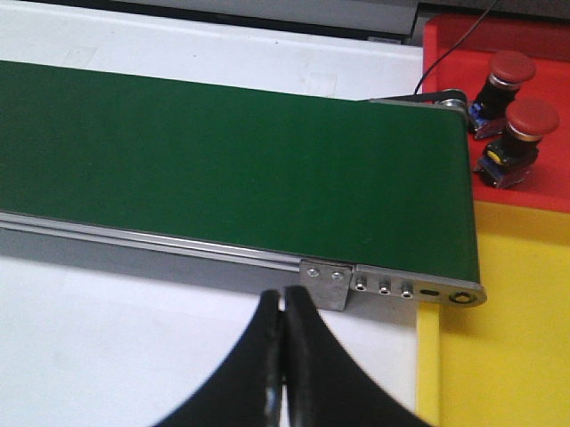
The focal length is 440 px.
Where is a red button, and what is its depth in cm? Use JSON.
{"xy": [513, 67], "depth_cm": 37.3}
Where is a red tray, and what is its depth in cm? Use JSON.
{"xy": [550, 88], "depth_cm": 46.8}
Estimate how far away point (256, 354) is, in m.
0.08
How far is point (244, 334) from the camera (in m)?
0.09
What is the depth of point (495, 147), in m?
0.37
